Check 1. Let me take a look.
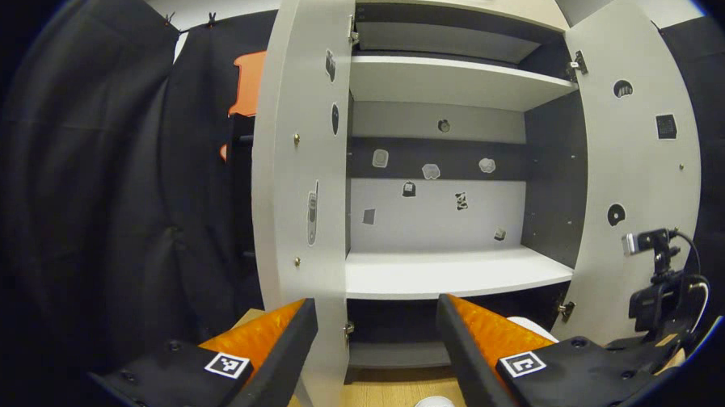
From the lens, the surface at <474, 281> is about 16 in away.
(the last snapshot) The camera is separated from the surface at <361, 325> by 22 in.
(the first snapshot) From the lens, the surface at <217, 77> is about 28 in away.
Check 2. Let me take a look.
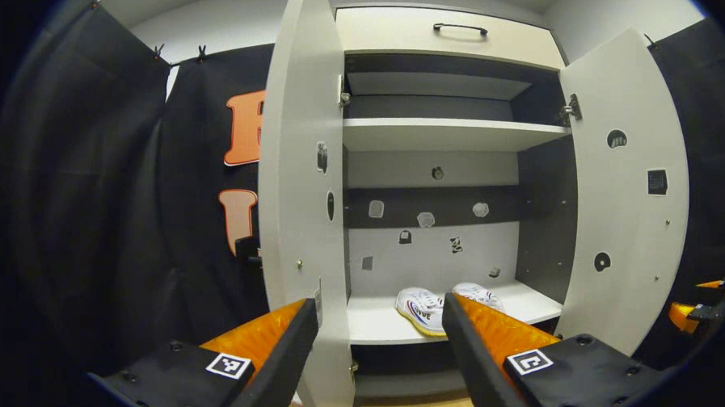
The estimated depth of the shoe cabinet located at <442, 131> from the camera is 19 in.
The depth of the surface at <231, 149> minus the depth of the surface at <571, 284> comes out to 14 in.
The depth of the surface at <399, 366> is 23 in.
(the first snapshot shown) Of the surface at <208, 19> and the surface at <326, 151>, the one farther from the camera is the surface at <208, 19>.
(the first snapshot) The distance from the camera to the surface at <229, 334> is 4 in.
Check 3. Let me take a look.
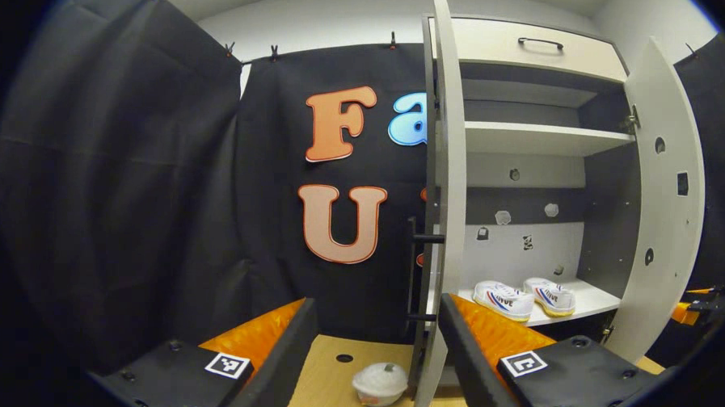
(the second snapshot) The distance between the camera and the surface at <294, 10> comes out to 6 in.
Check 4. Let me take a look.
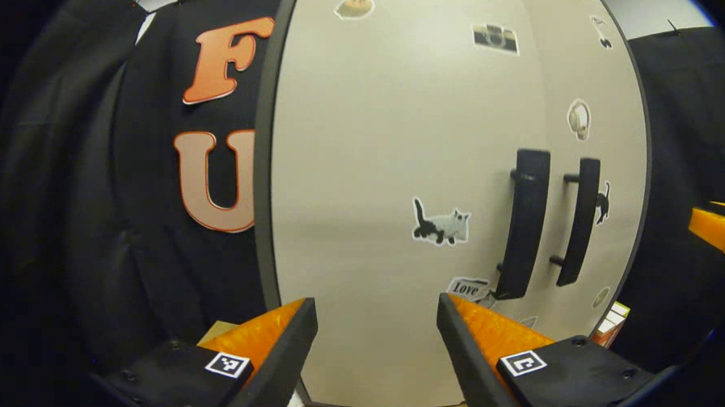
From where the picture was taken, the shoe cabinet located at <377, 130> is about 9 in away.
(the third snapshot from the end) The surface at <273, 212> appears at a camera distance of 6 in.
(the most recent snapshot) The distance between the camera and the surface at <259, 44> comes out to 22 in.
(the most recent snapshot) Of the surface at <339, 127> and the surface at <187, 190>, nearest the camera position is the surface at <339, 127>.
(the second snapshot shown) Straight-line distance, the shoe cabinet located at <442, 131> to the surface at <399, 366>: 28 in.
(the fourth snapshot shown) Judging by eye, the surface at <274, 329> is 4 in from the camera.
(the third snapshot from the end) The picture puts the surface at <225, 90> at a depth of 32 in.
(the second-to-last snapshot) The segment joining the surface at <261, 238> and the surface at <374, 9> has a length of 56 in.
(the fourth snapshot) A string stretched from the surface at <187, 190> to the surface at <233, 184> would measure 6 in.
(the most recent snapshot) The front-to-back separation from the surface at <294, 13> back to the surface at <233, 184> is 16 in.
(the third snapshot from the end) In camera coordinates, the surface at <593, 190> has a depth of 15 in.
